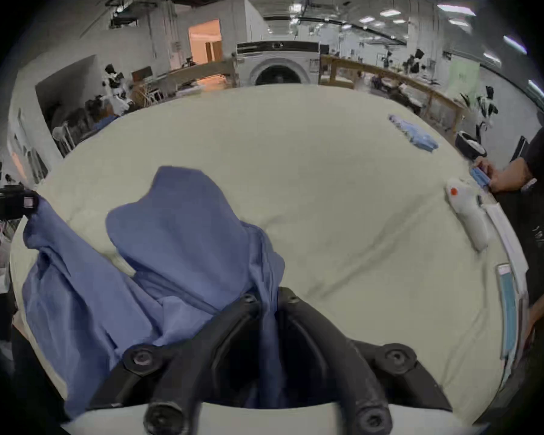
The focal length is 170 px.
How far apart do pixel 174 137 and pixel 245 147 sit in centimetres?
19.5

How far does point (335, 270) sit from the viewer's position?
0.136m

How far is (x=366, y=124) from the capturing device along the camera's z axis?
0.334m

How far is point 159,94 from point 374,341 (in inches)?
191.06

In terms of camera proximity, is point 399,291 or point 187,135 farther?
point 187,135

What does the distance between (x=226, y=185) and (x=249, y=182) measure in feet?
0.096

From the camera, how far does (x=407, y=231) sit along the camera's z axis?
0.507 feet

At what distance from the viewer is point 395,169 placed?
0.223 metres

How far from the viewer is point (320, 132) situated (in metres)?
0.290

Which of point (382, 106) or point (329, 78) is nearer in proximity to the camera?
point (382, 106)

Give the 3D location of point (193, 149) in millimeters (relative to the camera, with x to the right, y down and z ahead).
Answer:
(-139, -120, 268)

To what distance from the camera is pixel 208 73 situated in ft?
3.340

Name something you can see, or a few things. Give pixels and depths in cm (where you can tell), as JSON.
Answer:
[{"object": "phone", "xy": [505, 305]}, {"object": "shirt", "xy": [178, 227], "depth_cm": 13.3}]

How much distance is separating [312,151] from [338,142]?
0.205 ft

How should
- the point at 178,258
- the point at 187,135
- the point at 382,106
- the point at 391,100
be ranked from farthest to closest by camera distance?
the point at 391,100, the point at 382,106, the point at 187,135, the point at 178,258

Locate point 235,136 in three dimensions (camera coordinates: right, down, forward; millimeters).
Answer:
(-66, -148, 288)

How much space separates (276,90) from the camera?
55.2 centimetres

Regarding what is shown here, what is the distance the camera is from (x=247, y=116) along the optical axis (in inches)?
14.09
